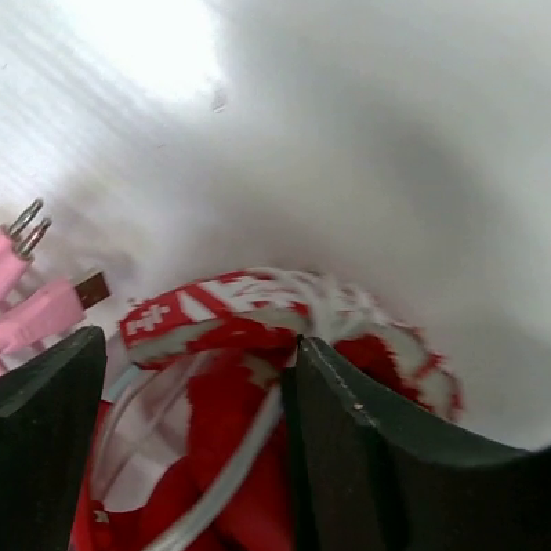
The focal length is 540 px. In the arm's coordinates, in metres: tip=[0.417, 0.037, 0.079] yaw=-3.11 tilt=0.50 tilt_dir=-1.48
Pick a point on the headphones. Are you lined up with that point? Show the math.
Headphones: pixel (247, 431)
Spot straight below the gripper: (203, 310)
Gap right in the picture ~ 0.015 m
Gap up in the picture ~ -0.031 m
Picture right, in the arm's axes = (cos(yaw), sin(yaw)) = (cos(-3.11), sin(-3.11)) = (-1.000, -0.032)
Picture up, in the arm's axes = (-sin(yaw), cos(yaw)) = (0.032, -1.000)
Move = gap right * picture right + gap up * picture up = 0.015 * (-1.000, -0.032) + (-0.031) * (0.032, -1.000) = (-0.016, 0.031) m
Target = tip + move = (0.417, 0.037) + (-0.016, 0.031) = (0.401, 0.068) m
Length of the move = sqrt((-0.016)**2 + 0.031**2) = 0.035 m
Lined up (within 0.02 m)? 0.035 >= 0.02, so no
